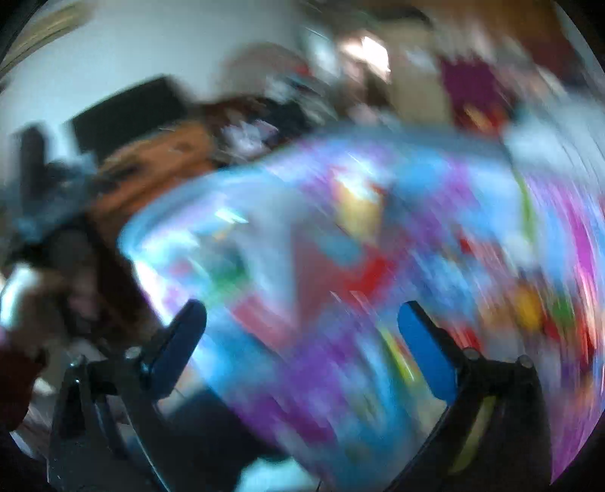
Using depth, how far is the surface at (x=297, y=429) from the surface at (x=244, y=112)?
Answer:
85.0 in
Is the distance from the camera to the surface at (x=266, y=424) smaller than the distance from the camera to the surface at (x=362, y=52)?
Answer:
Yes
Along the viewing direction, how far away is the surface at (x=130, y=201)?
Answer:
38.8 in
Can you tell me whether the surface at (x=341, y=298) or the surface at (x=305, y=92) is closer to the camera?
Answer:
The surface at (x=341, y=298)
